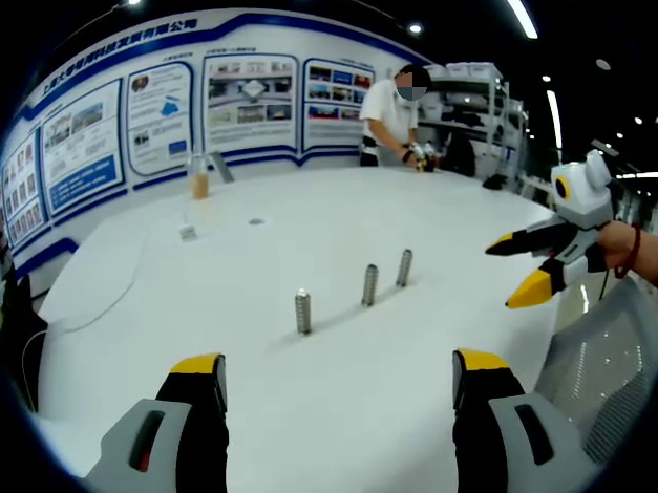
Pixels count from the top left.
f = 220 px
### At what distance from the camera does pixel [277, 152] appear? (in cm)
212.0 centimeters.

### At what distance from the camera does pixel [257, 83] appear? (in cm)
163.8 centimeters.

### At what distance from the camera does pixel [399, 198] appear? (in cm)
72.6 centimeters.

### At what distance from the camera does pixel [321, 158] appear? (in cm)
240.9 centimeters.

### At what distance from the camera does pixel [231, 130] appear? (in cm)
176.0 centimeters.

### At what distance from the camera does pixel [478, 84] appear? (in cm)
144.4 centimeters.

